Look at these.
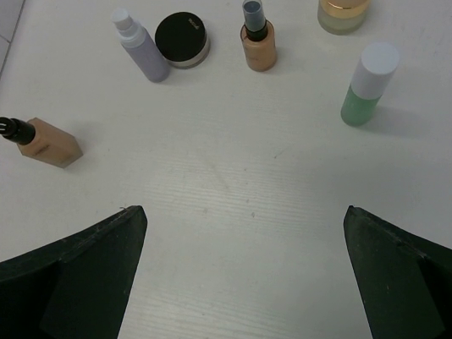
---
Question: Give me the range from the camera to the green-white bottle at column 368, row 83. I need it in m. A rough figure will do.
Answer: The range from the camera to the green-white bottle at column 368, row 83 is 0.27m.

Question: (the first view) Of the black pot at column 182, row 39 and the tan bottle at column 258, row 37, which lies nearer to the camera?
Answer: Comparing the black pot at column 182, row 39 with the tan bottle at column 258, row 37, the nearer to the camera is the tan bottle.

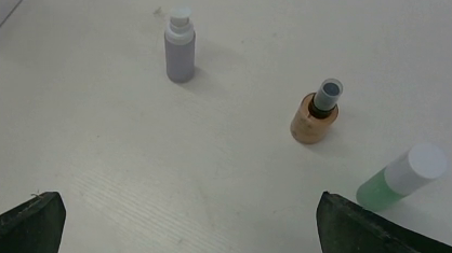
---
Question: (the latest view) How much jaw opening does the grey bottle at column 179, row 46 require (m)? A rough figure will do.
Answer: Width-wise, the grey bottle at column 179, row 46 comes in at 0.03m.

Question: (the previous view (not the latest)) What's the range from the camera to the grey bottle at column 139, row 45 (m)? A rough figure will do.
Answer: The grey bottle at column 139, row 45 sits 0.34m from the camera.

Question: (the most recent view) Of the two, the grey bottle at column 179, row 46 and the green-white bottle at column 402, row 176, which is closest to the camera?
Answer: Weighing the grey bottle at column 179, row 46 against the green-white bottle at column 402, row 176 for camera distance, the nearer is the green-white bottle.

